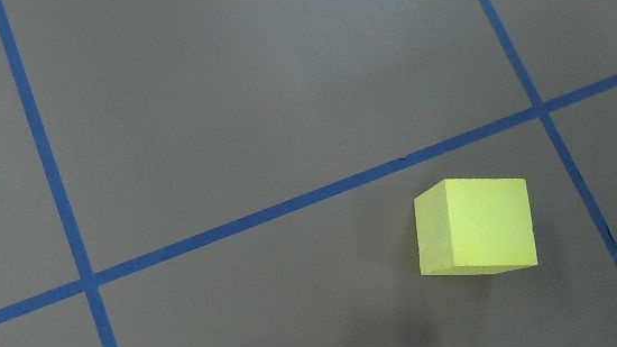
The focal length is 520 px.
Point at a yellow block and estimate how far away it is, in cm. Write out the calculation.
Position in the image: (473, 221)
Edge pixels: (418, 231), (530, 220)
Apparent size = √((530 - 418)² + (231 - 220)²) = 113 px
Real size ≈ 7.9 cm
Depth = focal length · real size / apparent size = 520 · 7.9 / 113 = 36.4 cm
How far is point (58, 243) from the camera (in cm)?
39.5
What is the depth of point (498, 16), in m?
0.467
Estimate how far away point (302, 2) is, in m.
0.455
